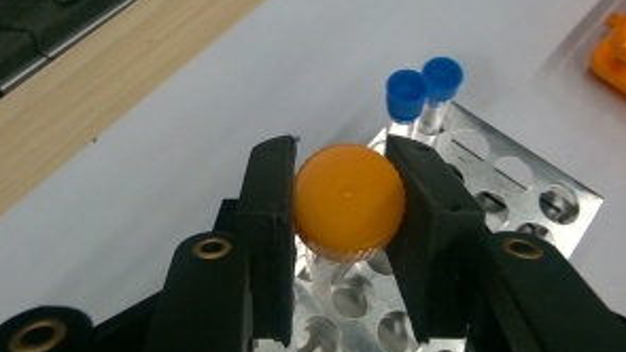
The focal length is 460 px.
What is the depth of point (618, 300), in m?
0.263
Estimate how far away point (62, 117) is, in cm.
34.6
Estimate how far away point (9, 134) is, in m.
0.341
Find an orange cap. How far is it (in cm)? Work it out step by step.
Position in the image: (349, 185)
Edges: (349, 145), (349, 261)
Size in the image = 261 - 145 = 116 px
True size ≈ 2.3 cm
Depth = focal length * true size / size in the image = 460 * 2.3 / 116 = 9.1 cm
